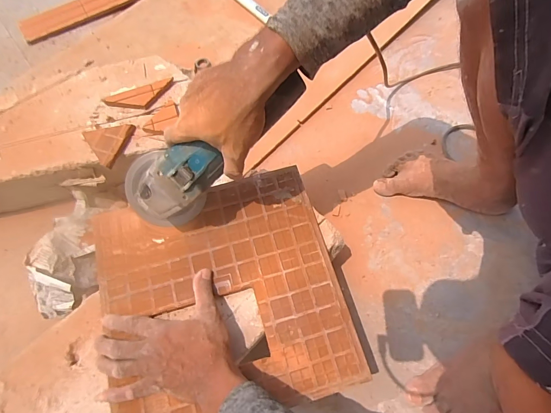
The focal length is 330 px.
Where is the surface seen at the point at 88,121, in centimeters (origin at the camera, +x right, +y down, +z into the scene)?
(-30.4, -13.8, 53.5)

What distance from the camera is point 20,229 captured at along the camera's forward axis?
0.58 m

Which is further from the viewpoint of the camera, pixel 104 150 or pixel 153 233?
pixel 104 150

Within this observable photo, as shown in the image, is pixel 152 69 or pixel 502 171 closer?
pixel 502 171

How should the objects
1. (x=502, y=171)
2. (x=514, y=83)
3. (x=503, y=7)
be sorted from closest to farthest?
(x=503, y=7), (x=514, y=83), (x=502, y=171)

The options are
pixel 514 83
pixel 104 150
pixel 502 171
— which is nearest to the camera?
pixel 514 83

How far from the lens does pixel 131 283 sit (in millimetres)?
427

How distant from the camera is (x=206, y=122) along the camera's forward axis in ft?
1.06

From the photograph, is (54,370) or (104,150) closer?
(54,370)

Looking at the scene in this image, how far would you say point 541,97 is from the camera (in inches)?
9.91

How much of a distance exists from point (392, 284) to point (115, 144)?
0.49m

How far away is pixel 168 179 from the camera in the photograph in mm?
368

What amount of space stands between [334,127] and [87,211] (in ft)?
1.52

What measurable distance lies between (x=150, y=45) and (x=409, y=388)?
32.31 inches

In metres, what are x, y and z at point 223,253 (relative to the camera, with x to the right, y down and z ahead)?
(-0.070, 0.063, 0.444)

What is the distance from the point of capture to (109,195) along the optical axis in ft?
1.86

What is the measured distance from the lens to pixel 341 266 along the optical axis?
1.787 feet

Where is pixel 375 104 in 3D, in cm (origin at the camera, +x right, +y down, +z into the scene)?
(20.5, -20.9, 67.4)

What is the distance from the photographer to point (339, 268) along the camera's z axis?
0.54m

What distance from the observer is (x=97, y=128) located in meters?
0.54

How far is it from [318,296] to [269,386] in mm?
120

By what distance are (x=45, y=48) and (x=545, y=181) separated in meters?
0.97

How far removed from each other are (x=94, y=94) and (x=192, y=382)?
1.595ft
